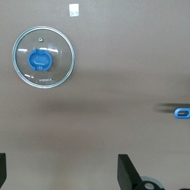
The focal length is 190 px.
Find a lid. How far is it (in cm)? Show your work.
Position in the image: (43, 62)
Opposite edges: (12, 57), (73, 57)
Apparent span = 73 - 12 = 61 px
True span ≈ 17.0 cm
Distance from the camera = focal length · true span / apparent span = 190 · 17.0 / 61 = 53.0 cm
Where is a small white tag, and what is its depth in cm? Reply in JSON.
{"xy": [73, 10], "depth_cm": 49.9}
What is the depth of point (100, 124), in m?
0.58
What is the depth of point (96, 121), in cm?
57.9
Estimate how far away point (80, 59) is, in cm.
53.2
